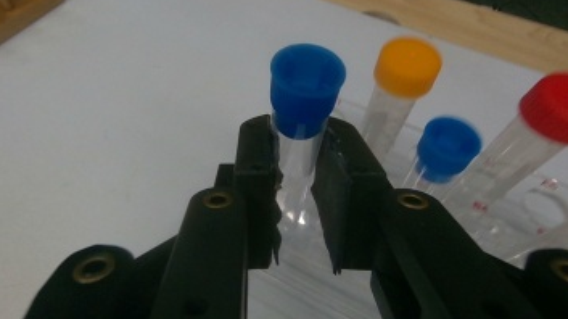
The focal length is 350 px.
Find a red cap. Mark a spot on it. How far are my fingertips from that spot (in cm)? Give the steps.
Where the fingertips would meet: pixel (287, 147), depth ~ 11.2 cm
Red cap: pixel (560, 107), depth ~ 10.0 cm
Forward = object depth - fingertip depth = 10.0 - 11.2 = -1.2 cm
Right of the fingertips ~ 7.8 cm
Down from the fingertips ~ -1.2 cm
Distance = sqrt(forward**2 + right**2 + down**2) = sqrt((-1.2)**2 + 7.8**2 + (-1.2)**2) = 8.0 cm
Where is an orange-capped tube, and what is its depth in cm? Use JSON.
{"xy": [409, 62], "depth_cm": 11.9}
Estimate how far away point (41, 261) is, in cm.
19.7
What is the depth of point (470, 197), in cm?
14.8
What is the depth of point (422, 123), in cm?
25.1
